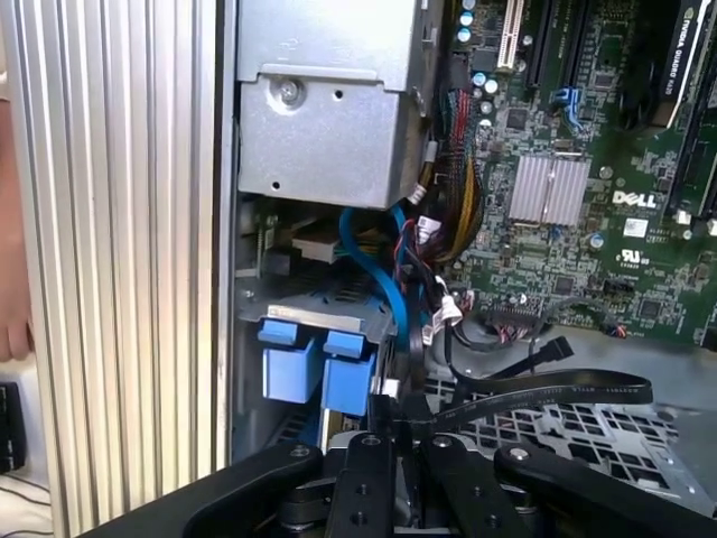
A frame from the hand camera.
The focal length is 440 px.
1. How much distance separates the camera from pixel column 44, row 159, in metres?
around 0.387 m
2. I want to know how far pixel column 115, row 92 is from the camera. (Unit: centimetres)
around 36.1 cm
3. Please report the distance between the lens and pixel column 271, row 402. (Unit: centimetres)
around 28.0 cm
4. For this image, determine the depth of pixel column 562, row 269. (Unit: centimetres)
around 30.2 cm
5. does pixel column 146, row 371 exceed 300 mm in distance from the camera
yes
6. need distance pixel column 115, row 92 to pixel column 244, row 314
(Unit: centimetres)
around 27.0 cm
